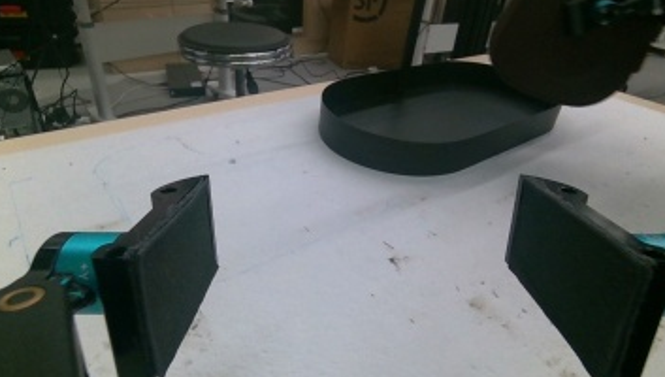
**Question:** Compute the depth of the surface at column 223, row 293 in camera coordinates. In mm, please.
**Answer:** 211 millimetres

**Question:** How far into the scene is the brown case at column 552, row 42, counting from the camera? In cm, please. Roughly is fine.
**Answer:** 31 centimetres

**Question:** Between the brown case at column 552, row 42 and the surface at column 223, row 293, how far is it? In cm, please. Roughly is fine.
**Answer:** 30 centimetres

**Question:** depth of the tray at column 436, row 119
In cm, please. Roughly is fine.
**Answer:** 43 centimetres

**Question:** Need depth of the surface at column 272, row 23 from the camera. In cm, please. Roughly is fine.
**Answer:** 272 centimetres

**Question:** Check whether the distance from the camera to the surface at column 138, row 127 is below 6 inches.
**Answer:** no

